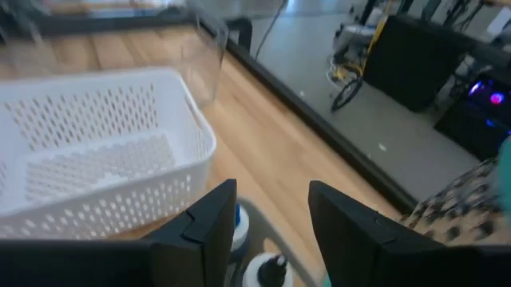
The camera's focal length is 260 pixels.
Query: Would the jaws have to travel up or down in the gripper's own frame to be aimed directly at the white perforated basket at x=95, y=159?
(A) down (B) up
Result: A
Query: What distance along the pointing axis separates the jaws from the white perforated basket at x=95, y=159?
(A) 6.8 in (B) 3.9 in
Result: A
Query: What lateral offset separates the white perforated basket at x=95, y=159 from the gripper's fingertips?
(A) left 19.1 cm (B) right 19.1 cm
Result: A
